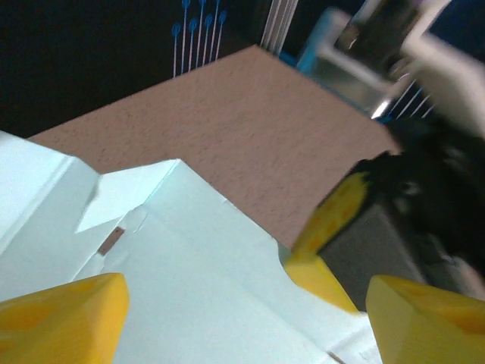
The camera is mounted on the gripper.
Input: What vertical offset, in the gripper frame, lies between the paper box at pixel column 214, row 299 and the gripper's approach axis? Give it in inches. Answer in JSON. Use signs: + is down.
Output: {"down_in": 2.7}
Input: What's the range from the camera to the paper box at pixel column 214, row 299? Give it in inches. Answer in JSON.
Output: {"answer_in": 6.8}
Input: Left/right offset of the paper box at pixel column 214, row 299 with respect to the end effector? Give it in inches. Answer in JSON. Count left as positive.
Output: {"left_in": 0.7}
